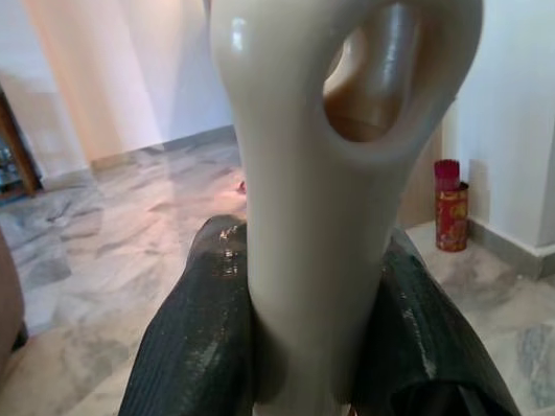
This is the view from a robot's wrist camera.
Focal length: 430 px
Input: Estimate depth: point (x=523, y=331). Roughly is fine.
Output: That's 1.09 m.
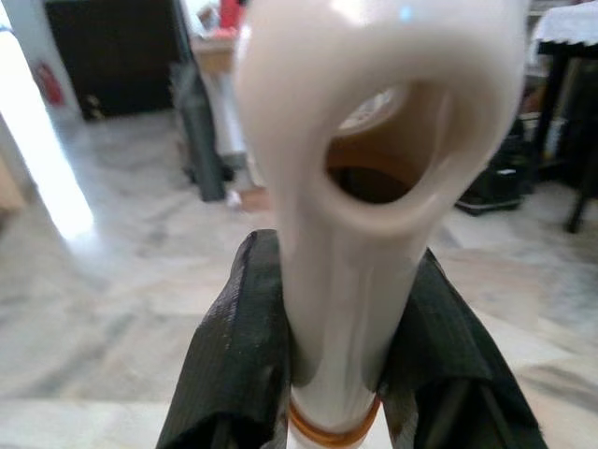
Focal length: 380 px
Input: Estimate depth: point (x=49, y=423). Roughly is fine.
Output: That's 0.89 m.
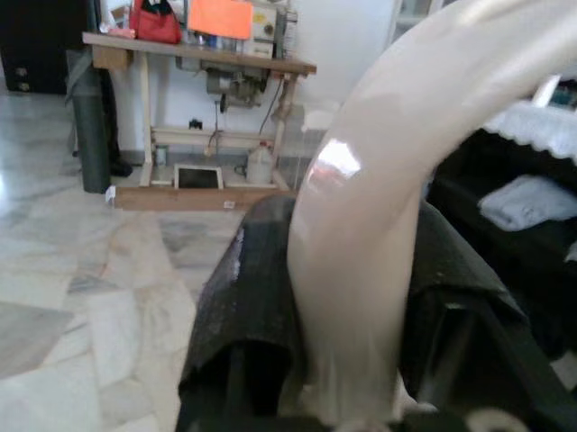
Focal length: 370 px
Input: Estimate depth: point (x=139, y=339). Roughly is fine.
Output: That's 1.02 m.
